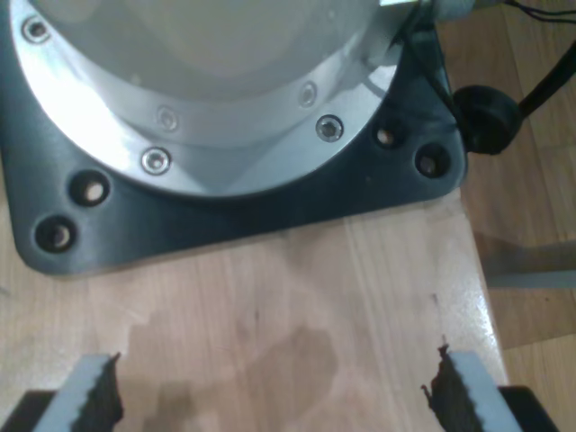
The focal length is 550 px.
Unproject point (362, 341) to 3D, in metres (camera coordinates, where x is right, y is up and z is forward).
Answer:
(0.024, -0.040, 0.182)

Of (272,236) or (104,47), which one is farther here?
(272,236)

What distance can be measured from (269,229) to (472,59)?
100.9 cm

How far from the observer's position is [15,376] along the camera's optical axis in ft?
0.559

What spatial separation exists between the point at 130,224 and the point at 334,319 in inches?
2.88

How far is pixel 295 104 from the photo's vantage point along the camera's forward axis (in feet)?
0.349

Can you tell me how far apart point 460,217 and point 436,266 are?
1.9 centimetres

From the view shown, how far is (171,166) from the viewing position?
0.156m

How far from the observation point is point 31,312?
0.173 meters

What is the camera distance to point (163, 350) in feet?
0.576

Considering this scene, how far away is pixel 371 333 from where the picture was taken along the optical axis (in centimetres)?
18.3

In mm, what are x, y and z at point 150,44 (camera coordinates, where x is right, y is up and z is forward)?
(-19, 25, 78)

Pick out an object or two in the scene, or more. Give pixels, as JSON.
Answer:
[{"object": "cord", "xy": [486, 118]}]

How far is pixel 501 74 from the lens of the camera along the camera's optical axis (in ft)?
3.470

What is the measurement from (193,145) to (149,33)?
5.4cm

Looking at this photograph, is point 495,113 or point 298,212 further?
point 495,113

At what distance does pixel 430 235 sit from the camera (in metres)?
0.188

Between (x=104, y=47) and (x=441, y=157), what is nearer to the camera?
(x=104, y=47)
